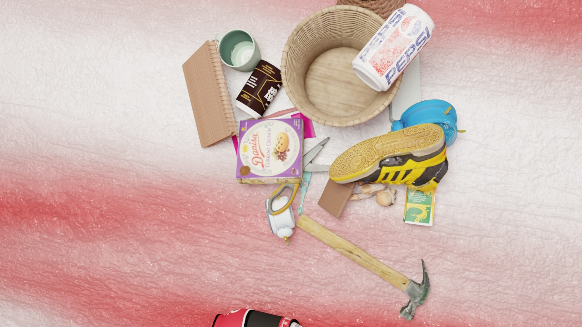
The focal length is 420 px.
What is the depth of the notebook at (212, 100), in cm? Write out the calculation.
Endpoints: (198, 48), (220, 141)
True size ≈ 21.8 cm
Size in pixels = √((220 − 198)² + (141 − 48)²) = 96 px
Depth = focal length × true size / size in pixels = 420 × 21.8 / 96 = 95.4 cm
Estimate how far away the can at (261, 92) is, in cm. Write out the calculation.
Endpoints: (275, 66), (246, 112)
True size ≈ 12.5 cm
Size in pixels = √((275 − 246)² + (112 − 66)²) = 54 px
Depth = focal length × true size / size in pixels = 420 × 12.5 / 54 = 97.2 cm
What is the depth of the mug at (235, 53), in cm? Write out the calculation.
Endpoints: (218, 50), (260, 50)
True size ≈ 9.5 cm
Size in pixels = 260 − 218 = 42 px
Depth = focal length × true size / size in pixels = 420 × 9.5 / 42 = 95.0 cm
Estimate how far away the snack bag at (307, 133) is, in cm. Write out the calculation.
Endpoints: (231, 137), (312, 122)
True size ≈ 19.5 cm
Size in pixels = √((312 − 231)² + (137 − 122)²) = 82 px
Depth = focal length × true size / size in pixels = 420 × 19.5 / 82 = 99.9 cm
